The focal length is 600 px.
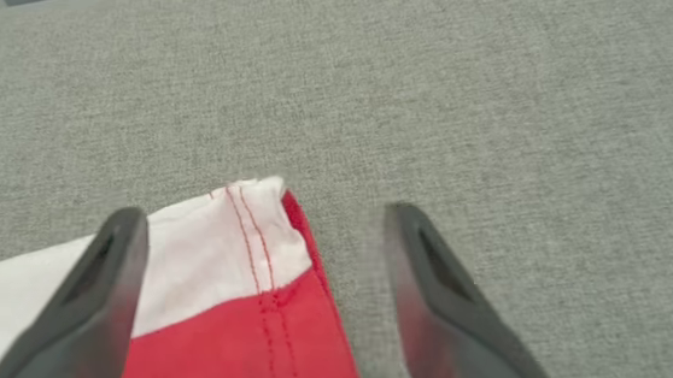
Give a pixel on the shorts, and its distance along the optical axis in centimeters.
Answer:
(243, 347), 16.9 centimeters

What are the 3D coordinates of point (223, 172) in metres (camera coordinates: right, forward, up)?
(-0.041, 0.213, 0.006)

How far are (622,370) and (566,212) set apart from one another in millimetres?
51

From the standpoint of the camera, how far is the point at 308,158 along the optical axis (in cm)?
21.7

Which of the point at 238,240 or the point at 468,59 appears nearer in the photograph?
the point at 238,240

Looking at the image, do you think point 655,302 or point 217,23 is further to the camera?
point 217,23

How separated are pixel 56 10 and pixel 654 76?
261 mm

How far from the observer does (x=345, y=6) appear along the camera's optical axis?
268 millimetres

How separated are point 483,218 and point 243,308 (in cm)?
8.4

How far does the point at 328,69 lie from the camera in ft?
0.800

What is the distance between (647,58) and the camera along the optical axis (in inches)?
9.75

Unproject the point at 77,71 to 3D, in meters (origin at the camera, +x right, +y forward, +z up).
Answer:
(-0.112, 0.246, 0.051)

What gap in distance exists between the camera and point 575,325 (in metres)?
0.186

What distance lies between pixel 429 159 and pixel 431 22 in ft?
0.245

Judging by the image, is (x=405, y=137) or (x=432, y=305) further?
(x=405, y=137)

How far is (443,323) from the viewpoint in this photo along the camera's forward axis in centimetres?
8.7

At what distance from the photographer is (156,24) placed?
26.4 centimetres

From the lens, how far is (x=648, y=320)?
18.8 cm
